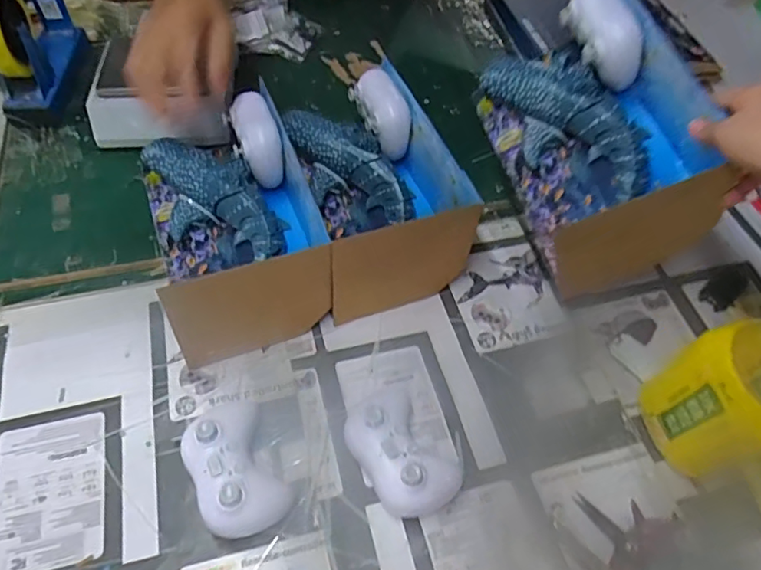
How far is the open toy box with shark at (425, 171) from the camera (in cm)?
65.2
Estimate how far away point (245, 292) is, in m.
0.555
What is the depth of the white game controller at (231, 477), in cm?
47.7
